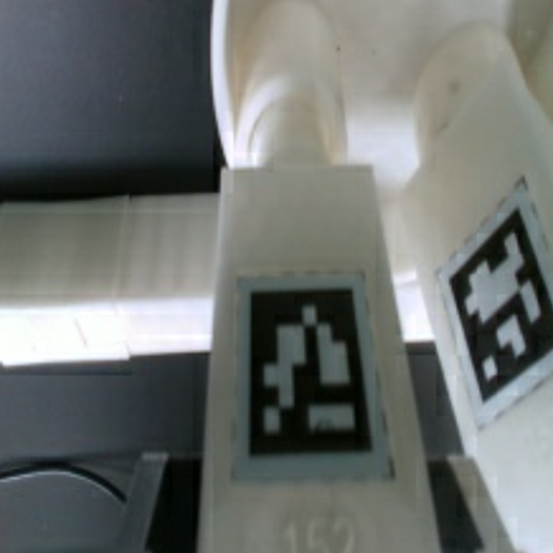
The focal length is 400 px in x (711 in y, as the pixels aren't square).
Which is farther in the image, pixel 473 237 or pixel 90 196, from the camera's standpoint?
pixel 90 196

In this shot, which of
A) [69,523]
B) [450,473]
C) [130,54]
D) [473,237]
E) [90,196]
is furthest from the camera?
[69,523]

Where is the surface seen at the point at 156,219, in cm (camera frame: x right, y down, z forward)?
(-4.8, -1.3, 16.0)

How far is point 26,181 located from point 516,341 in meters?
0.17

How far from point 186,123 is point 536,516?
0.12 m

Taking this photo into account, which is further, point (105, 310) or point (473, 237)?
point (105, 310)

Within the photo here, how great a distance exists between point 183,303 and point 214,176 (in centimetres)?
3.2

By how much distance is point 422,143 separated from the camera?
0.13 metres

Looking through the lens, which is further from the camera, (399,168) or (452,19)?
(399,168)

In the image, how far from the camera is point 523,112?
0.315 feet

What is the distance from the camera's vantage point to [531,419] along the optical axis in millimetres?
92

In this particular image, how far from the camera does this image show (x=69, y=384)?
22.9 centimetres

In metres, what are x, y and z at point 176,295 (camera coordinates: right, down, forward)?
(-0.037, 0.004, 0.147)

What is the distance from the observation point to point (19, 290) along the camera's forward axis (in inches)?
5.85

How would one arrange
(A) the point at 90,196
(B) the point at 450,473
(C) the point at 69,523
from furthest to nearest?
1. (C) the point at 69,523
2. (A) the point at 90,196
3. (B) the point at 450,473

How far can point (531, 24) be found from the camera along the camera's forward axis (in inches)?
4.78

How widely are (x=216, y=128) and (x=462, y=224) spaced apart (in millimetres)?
87

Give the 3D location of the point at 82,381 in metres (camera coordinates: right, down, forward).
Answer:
(-0.110, 0.033, 0.228)

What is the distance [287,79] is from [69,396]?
0.20 m

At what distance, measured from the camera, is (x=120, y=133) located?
0.493ft

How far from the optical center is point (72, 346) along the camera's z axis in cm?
15.8

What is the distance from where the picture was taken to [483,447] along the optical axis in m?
0.10

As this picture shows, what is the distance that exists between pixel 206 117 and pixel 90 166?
49 millimetres
